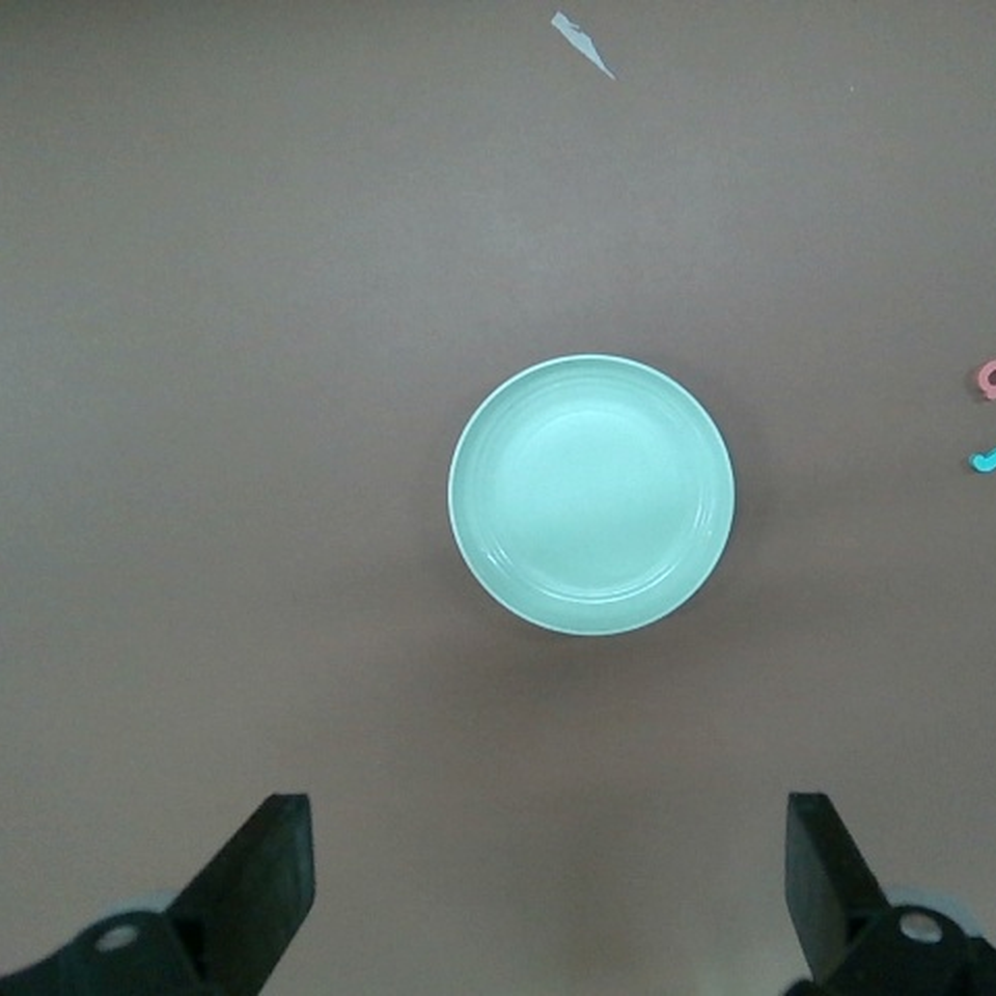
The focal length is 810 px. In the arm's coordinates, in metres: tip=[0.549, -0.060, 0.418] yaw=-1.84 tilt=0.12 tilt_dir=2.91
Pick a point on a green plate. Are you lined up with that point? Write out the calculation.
Green plate: pixel (592, 478)
Where the gripper would land: (584, 471)
Error right in the image ≈ 0.006 m
Error up in the image ≈ -0.006 m
Image right, in the arm's axes = (cos(yaw), sin(yaw)) = (cos(-1.84), sin(-1.84)) = (-0.266, -0.964)
Image up, in the arm's axes = (-sin(yaw), cos(yaw)) = (0.964, -0.266)
Move = error right × image right + error up × image up = 0.006 × (-0.266, -0.964) + (-0.006) × (0.964, -0.266) = (-0.007, -0.004) m
Target = tip + move = (0.549, -0.060) + (-0.007, -0.004) = (0.542, -0.064) m
Length of the move = √((-0.007)² + (-0.004)²) = 0.008 m
Lined up (within 0.02 m)? 0.008 < 0.02, so yes
